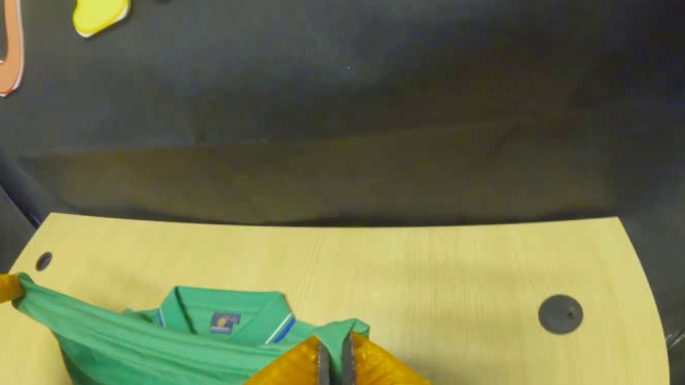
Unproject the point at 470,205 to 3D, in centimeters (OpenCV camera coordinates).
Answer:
(14.9, 1.7, 36.3)

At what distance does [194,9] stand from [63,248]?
0.57 m

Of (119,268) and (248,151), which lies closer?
(248,151)

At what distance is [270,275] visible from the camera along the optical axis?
379 millimetres

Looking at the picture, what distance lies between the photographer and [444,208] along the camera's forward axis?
373mm

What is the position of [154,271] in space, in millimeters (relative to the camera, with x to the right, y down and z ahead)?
(-267, 128, 400)

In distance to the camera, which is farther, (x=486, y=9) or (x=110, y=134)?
(x=110, y=134)

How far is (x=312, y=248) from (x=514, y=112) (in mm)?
291

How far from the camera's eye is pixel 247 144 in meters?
0.33

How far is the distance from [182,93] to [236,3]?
0.12 meters

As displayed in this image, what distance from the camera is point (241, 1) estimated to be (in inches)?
8.47

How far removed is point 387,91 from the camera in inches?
10.21

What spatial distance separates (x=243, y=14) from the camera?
0.22 meters

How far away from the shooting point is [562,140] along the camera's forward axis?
0.874ft

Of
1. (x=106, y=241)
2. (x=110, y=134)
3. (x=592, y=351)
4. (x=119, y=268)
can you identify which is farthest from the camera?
(x=106, y=241)

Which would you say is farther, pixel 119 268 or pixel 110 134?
pixel 119 268

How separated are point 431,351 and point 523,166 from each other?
23.0 cm

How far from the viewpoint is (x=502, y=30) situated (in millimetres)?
197

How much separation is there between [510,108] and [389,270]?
0.771 feet

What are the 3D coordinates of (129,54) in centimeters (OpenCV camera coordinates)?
(-22.1, -16.4, 26.0)

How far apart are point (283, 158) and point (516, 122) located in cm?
23.4

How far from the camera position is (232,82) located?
27.2cm

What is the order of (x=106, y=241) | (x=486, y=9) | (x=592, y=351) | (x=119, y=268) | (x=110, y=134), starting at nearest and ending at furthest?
(x=486, y=9), (x=592, y=351), (x=110, y=134), (x=119, y=268), (x=106, y=241)
